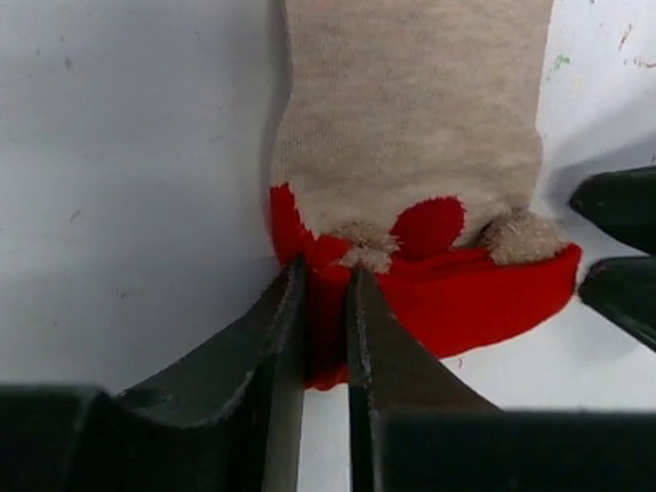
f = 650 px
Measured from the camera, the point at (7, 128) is 4.5 in away.
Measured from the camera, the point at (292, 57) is 5.3 in away.
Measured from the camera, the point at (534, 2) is 6.3 in away.
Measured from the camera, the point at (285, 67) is 5.4 in away.
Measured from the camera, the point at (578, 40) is 7.3 in away.
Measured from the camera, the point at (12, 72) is 4.4 in away.
